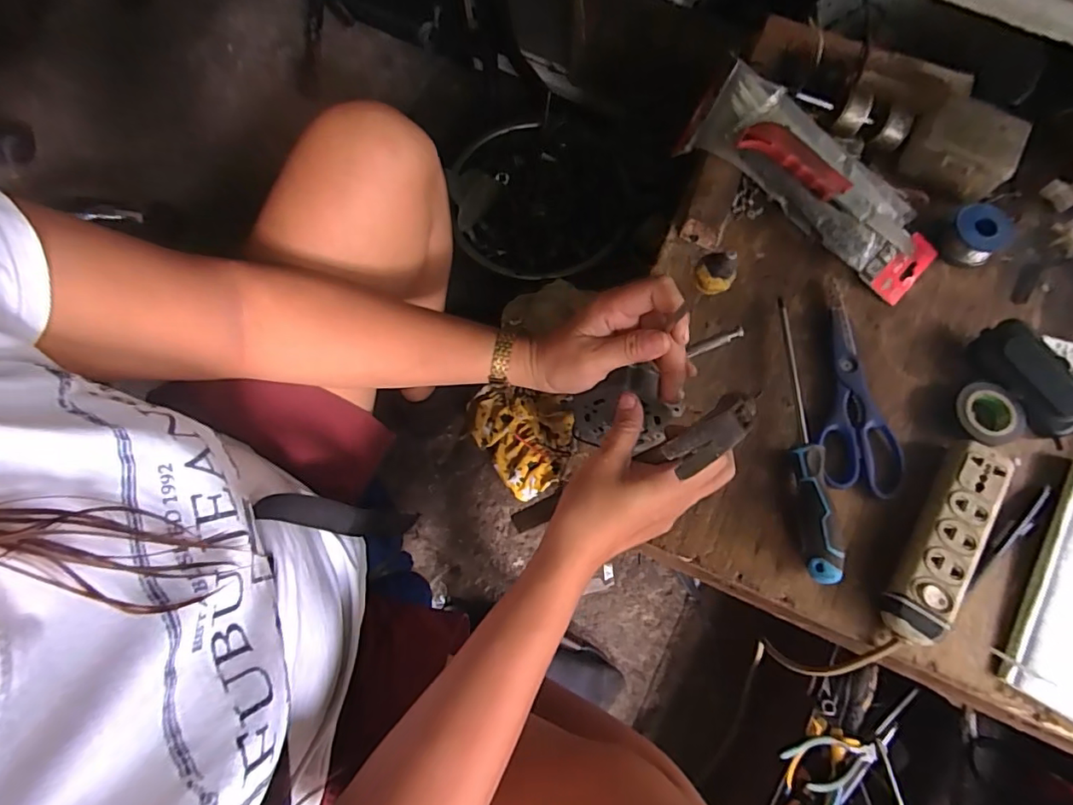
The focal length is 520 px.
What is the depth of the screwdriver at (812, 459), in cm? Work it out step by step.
Edges: (777, 304), (832, 586)
Real size across the view ≈ 25.5 cm
Size in the image = √((832 - 777)² + (586 - 304)²) = 287 px
Distance from the camera = focal length · real size / size in the image = 520 · 25.5 / 287 = 46.2 cm
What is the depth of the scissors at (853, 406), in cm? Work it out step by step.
Edges: (834, 281), (876, 498)
Real size across the view ≈ 20.6 cm
Size in the image = √((876 - 834)² + (498 - 281)²) = 221 px
Distance from the camera = focal length · real size / size in the image = 520 · 20.6 / 221 = 48.5 cm
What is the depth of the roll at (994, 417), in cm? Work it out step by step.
Edges: (955, 413), (1023, 413)
Real size across the view ≈ 6.1 cm
Size in the image = 1023 - 955 = 68 px
Distance from the camera = focal length · real size / size in the image = 520 · 6.1 / 68 = 46.6 cm
